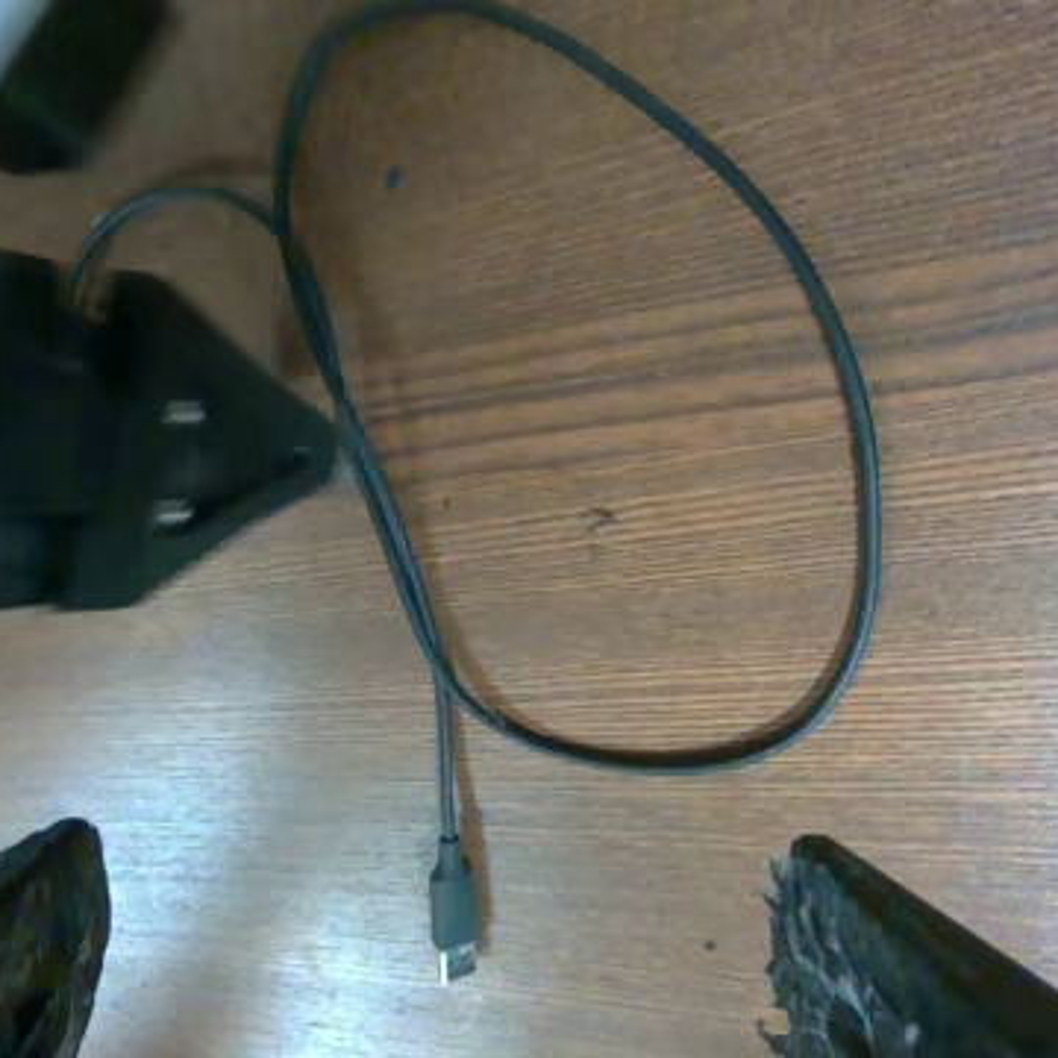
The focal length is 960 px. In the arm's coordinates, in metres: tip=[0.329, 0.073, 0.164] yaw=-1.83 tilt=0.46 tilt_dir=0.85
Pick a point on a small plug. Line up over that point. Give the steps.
Small plug: at (454, 891)
Spot straight below the gripper: (722, 527)
Offset right in the image ≈ -0.075 m
Offset up in the image ≈ -0.127 m
Image right, in the arm's axes = (cos(yaw), sin(yaw)) = (cos(-1.83), sin(-1.83)) = (-0.256, -0.967)
Image up, in the arm's axes = (-sin(yaw), cos(yaw)) = (0.967, -0.256)
Move = offset right × image right + offset up × image up = -0.075 × (-0.256, -0.967) + (-0.127) × (0.967, -0.256) = (-0.104, 0.105) m
New position = tip + move = (0.329, 0.073) + (-0.104, 0.105) = (0.225, 0.178) m
Distance to move = √((-0.104)² + 0.105²) = 0.148 m
Lined up before moving (within 0.02 m)? 0.148 ≥ 0.02, so no
